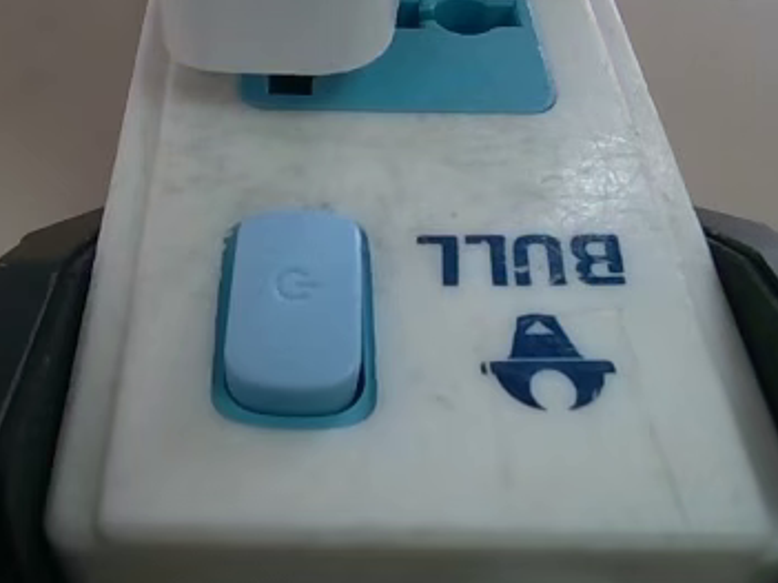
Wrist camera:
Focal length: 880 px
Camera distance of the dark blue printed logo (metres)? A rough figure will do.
0.08
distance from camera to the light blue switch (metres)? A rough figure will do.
0.07
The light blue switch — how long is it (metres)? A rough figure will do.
0.02
